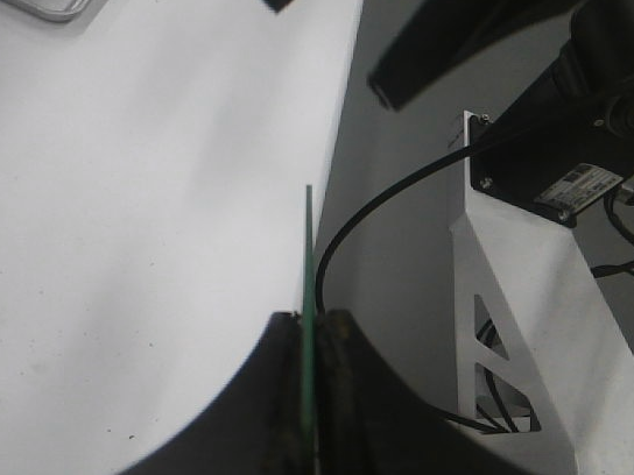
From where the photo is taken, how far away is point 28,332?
25.4 cm

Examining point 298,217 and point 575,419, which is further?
point 575,419

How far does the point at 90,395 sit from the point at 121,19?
10.00 inches

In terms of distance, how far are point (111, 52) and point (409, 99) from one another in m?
0.240

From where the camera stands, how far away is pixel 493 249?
0.425 m

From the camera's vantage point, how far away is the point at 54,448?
0.770 ft

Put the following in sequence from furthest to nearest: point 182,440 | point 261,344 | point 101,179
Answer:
point 101,179 > point 261,344 > point 182,440

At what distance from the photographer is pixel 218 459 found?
0.061 meters

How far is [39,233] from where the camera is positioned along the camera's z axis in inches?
11.06

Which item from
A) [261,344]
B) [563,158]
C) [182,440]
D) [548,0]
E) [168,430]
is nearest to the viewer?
[182,440]

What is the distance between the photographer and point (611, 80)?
0.320m

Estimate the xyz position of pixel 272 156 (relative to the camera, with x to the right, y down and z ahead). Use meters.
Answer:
(-0.029, -0.053, 0.373)

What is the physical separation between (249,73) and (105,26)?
9.9cm

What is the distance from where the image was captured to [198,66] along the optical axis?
38.9 centimetres

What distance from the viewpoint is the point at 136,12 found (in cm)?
39.1

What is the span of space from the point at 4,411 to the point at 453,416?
0.381 m

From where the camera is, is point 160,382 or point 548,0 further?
point 160,382

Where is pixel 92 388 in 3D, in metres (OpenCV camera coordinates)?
(-0.098, 0.066, 0.253)

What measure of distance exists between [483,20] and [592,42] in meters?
0.174

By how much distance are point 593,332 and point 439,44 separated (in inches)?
12.56

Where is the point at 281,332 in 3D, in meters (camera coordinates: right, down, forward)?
(-0.006, 0.017, 0.101)

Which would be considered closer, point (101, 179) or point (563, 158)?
point (101, 179)

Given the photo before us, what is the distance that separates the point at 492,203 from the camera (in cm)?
43.5
